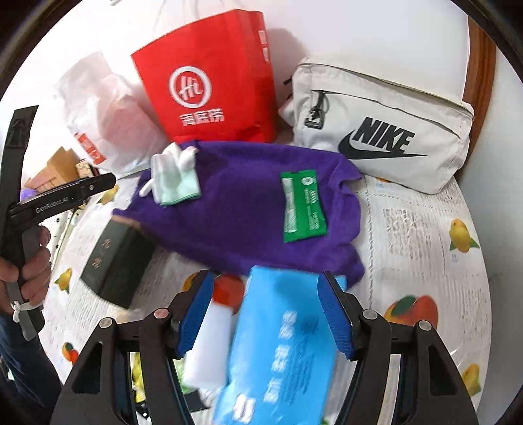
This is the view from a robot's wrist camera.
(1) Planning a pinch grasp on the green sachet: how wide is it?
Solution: About 5.1 centimetres
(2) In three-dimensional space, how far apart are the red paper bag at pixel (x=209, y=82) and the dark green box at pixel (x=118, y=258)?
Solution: About 29.8 centimetres
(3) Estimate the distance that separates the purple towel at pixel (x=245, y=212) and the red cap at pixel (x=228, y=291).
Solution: About 11.4 centimetres
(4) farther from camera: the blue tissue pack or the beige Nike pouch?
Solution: The beige Nike pouch
